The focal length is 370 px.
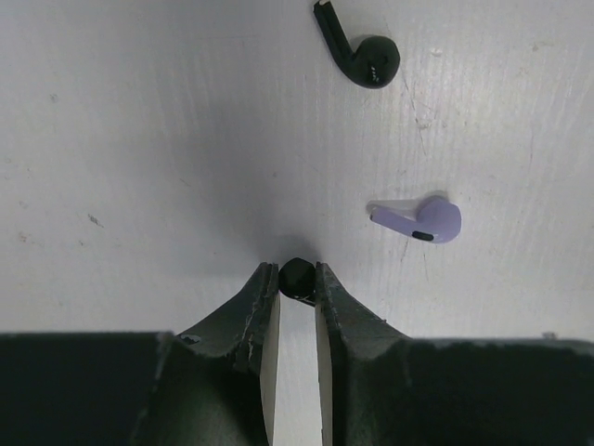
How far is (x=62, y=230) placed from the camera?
0.499 ft

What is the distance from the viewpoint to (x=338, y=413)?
6.1cm

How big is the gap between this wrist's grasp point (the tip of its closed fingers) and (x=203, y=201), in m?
0.047

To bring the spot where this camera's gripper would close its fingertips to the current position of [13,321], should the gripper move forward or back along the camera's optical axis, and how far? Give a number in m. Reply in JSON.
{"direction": "forward", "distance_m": 0.025}

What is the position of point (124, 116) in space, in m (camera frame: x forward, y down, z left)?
(0.131, -0.040, 0.063)

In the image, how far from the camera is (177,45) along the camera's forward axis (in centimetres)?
12.1

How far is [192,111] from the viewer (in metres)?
0.129

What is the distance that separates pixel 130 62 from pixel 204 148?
0.122 ft

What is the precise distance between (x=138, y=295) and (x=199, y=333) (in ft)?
0.334

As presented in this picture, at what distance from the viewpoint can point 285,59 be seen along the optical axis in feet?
0.397

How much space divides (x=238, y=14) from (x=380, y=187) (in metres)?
0.076

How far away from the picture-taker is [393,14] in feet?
0.374

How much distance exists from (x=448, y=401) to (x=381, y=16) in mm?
118

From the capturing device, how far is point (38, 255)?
0.158 metres

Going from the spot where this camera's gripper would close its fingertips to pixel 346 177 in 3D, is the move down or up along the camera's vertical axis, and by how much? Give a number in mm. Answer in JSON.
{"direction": "up", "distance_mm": 36}

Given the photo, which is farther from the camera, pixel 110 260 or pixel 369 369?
pixel 110 260

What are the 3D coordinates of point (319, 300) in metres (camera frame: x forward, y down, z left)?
(0.111, 0.022, -0.007)

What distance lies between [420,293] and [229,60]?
0.119 meters

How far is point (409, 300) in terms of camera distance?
0.159 m

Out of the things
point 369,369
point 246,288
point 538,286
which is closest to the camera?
point 369,369

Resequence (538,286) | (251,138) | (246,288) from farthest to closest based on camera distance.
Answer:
(538,286), (251,138), (246,288)

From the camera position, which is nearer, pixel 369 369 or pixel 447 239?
pixel 369 369

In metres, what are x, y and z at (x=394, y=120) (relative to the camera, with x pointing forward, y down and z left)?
(0.128, -0.037, -0.034)

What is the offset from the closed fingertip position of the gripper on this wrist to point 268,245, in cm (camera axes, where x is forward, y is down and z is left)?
(0.1, -1.0, 1.2)

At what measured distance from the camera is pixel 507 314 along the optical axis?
0.160m

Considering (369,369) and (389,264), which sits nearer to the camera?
(369,369)

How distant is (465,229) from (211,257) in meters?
0.105
